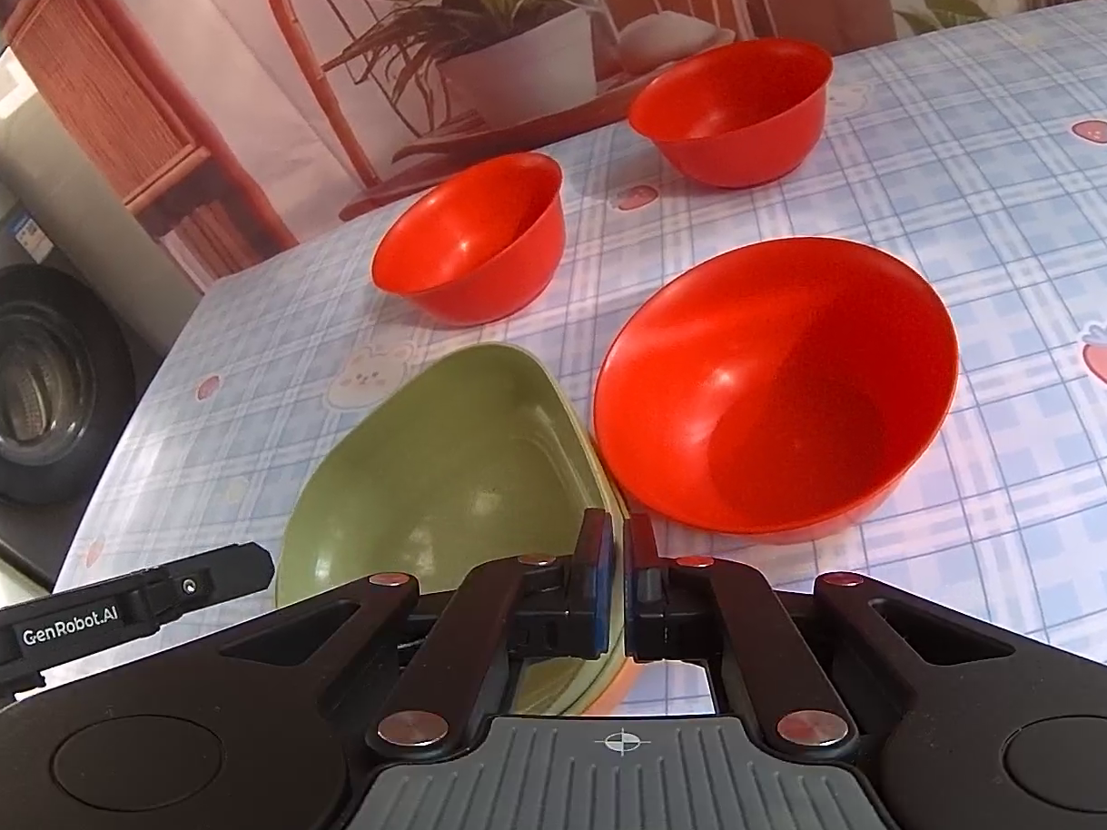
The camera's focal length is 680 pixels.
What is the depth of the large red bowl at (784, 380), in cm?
24.6
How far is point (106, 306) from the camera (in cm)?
115.8
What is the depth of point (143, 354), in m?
1.288
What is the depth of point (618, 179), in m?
0.423
